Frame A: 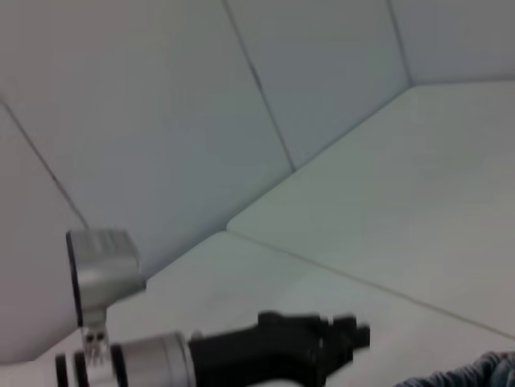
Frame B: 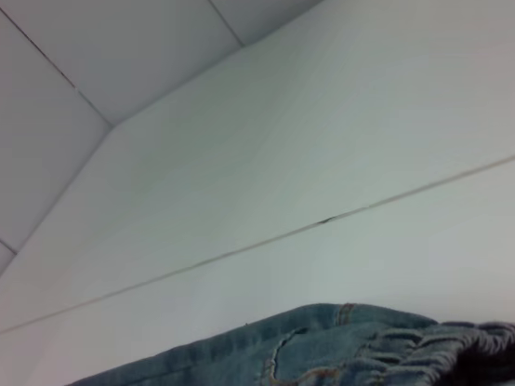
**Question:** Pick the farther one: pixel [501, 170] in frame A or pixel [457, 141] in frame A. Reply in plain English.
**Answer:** Pixel [457, 141] in frame A, by depth.

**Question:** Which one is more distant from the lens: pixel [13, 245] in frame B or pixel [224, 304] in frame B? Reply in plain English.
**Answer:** Pixel [13, 245] in frame B is deeper.

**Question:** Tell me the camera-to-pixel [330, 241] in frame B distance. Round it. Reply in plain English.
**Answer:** 0.44 meters or so.

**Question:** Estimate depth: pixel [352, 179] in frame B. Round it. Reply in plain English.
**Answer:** Approximately 0.49 meters.

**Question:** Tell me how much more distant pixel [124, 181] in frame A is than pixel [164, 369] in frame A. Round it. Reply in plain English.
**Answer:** I'd say 0.45 meters.

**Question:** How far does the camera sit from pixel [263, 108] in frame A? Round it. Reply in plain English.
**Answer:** Roughly 0.90 meters from the viewpoint.

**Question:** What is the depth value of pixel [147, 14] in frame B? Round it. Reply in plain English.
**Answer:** Its depth is about 1.04 meters.

